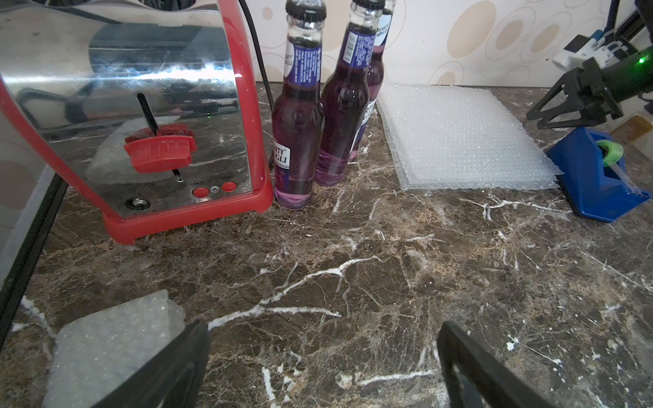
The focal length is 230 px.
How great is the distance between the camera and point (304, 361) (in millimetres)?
229

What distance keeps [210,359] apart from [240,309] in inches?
1.86

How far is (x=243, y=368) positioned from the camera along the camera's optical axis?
21.9 cm

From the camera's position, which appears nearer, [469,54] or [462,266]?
[462,266]

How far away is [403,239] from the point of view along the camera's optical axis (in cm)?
31.8

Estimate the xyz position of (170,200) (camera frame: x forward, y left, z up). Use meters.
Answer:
(0.232, 0.156, 0.003)

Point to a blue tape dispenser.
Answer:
(597,169)

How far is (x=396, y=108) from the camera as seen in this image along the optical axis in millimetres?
457

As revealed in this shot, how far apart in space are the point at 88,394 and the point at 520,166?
619 mm

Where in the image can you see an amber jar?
(633,126)

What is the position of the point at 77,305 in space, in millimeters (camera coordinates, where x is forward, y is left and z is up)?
(226, 244, -95)

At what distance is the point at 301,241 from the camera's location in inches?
11.63

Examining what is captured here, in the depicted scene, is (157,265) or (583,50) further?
(583,50)

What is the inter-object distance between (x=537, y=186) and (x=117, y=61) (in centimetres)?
58.6

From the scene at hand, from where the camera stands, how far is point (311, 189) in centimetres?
29.8

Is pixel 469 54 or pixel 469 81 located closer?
pixel 469 54

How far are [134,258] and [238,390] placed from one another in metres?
0.174

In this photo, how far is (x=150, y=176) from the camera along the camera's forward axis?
20.3cm

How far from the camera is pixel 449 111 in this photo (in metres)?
0.485
